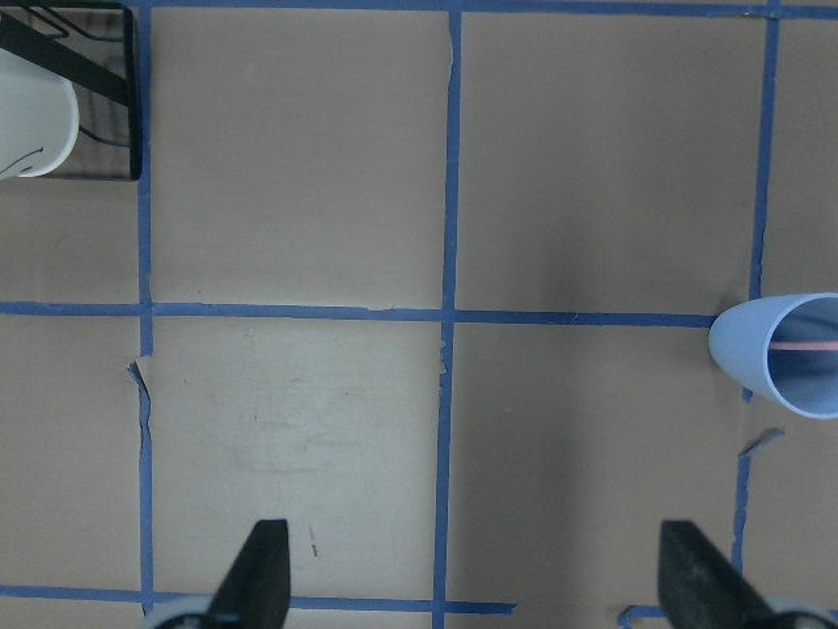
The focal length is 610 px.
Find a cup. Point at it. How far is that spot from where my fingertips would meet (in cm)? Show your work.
Where the fingertips would meet: pixel (469, 534), depth ~ 16.0 cm
Cup: pixel (783, 354), depth ~ 47.4 cm
Forward = object depth - fingertip depth = 47.4 - 16.0 = 31.4 cm
Right of the fingertips ~ 27.0 cm
Down from the fingertips ~ -2.8 cm
Distance = sqrt(forward**2 + right**2 + down**2) = sqrt(31.4**2 + 27.0**2 + (-2.8)**2) = 41.5 cm
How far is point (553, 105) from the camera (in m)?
0.47
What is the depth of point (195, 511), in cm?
49.3
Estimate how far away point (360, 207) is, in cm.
47.5
